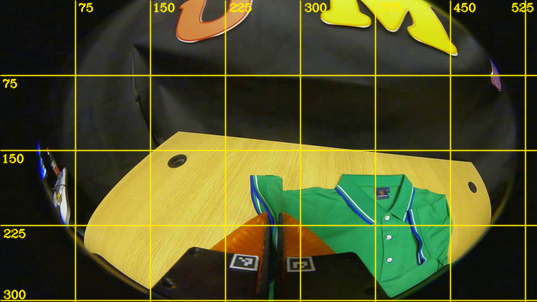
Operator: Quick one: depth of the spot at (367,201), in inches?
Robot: 6.9 in
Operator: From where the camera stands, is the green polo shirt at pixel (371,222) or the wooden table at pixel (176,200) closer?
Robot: the green polo shirt
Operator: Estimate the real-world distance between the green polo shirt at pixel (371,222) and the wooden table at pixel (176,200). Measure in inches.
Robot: 13.5 in
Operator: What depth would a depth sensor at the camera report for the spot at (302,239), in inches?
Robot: 3.2 in
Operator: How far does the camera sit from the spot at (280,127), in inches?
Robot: 15.2 in
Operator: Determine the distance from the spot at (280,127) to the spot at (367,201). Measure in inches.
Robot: 11.6 in
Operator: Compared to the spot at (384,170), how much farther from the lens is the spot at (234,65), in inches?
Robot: 1.8 in
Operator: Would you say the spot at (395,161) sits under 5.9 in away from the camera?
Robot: no
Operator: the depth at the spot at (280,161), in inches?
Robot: 12.4 in
